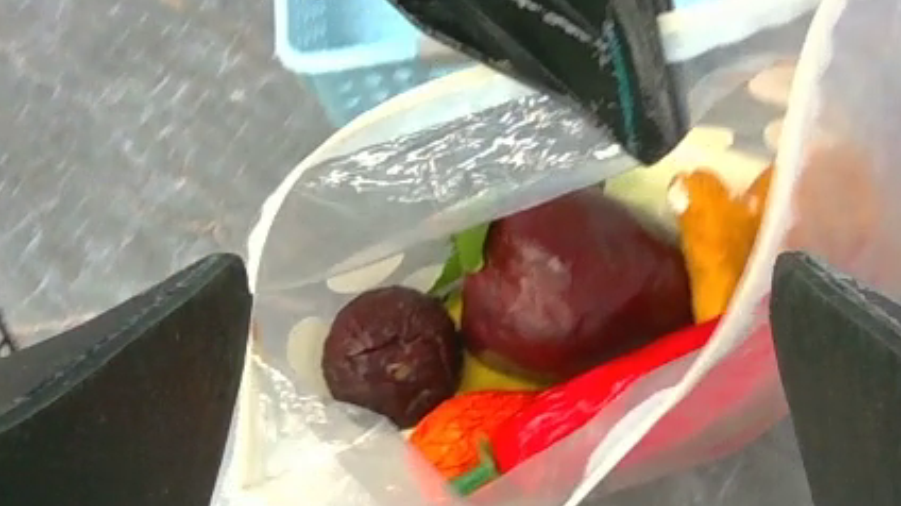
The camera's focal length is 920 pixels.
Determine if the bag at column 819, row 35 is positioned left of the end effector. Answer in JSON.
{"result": false}
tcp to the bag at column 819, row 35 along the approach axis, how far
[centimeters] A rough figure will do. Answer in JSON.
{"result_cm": 6}
